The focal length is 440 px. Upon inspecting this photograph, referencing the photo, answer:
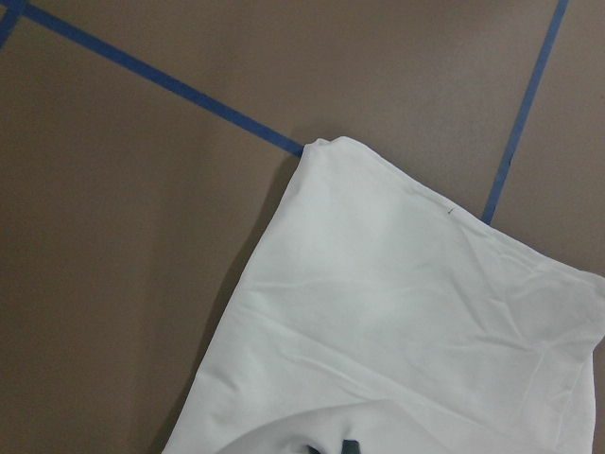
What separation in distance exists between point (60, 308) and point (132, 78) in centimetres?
17.2

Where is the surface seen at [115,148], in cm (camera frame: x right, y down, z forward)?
(-13.5, -5.9, 31.7)

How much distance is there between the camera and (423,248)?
1.190ft

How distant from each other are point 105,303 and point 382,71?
11.10 inches

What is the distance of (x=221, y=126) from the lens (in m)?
0.335

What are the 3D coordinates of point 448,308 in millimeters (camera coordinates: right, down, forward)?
(122, 66, 369)

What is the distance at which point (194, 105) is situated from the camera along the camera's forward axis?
331 mm

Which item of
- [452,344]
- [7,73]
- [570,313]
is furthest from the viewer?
[570,313]

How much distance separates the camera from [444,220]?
1.210 feet

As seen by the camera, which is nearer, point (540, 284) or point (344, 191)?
point (344, 191)

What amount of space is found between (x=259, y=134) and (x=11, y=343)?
0.743ft

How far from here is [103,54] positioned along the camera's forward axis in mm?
318

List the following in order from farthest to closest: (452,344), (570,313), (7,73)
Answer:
(570,313) > (452,344) > (7,73)

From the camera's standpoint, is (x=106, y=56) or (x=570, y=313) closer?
(x=106, y=56)

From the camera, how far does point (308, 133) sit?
35.1 cm

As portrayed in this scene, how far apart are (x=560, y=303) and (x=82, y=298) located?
1.291ft

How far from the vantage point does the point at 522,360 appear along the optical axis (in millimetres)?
383

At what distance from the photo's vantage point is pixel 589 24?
423 millimetres

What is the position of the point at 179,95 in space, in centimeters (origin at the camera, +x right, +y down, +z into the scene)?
(-9.2, -10.0, 32.9)

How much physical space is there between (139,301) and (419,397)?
0.233m

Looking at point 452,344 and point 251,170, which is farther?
point 452,344

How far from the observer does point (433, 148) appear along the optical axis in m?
0.375
